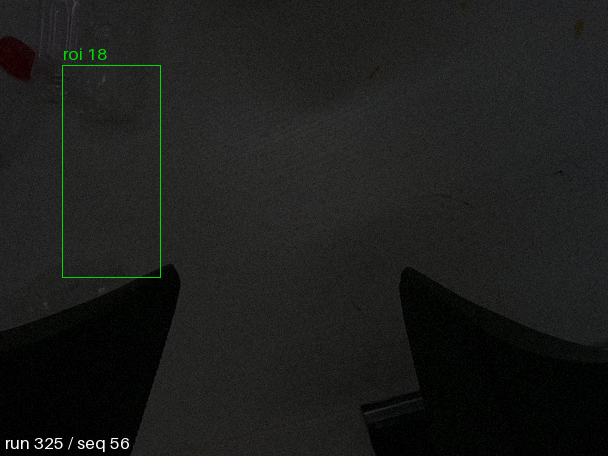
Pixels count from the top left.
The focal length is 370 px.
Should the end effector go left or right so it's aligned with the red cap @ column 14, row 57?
With the gripper as reference, the red cap @ column 14, row 57 sits to the left.
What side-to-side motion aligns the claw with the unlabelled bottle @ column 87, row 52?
Compared with the fingertips, the unlabelled bottle @ column 87, row 52 sits off to the side by 18.9 cm left.
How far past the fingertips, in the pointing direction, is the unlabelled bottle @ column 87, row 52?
Along where the gripper points, the separation between its tips and the unlabelled bottle @ column 87, row 52 is 24.8 cm.
